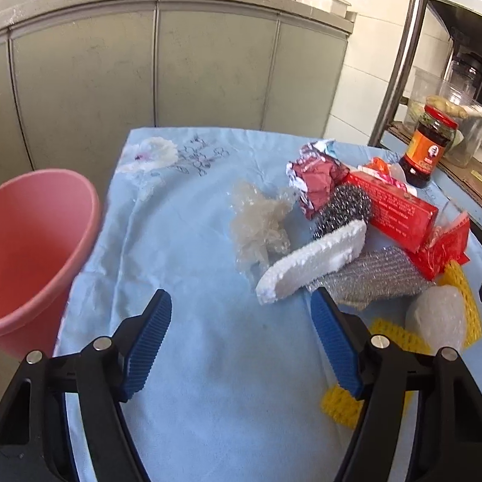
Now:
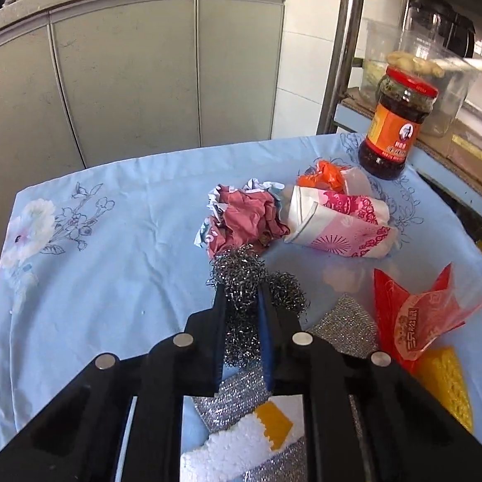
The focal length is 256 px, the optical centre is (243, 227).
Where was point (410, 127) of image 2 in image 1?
[436, 148]
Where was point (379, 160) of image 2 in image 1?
[412, 170]
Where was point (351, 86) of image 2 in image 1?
[396, 119]
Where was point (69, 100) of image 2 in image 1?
[158, 80]
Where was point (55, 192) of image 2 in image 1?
[174, 135]
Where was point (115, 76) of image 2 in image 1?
[201, 71]
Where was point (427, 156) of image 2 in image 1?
[448, 178]
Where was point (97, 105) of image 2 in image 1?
[181, 91]
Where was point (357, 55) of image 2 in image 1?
[404, 95]
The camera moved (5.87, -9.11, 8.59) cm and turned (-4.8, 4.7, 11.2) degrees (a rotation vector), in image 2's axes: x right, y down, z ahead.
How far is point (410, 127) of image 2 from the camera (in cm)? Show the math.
Match in image 1: (436, 148)
Lens distortion: too large to triangulate
Depth ≈ 22.3 cm
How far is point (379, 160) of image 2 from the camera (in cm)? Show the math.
Match in image 1: (412, 170)
Lens distortion: too large to triangulate
Depth ≈ 27.1 cm
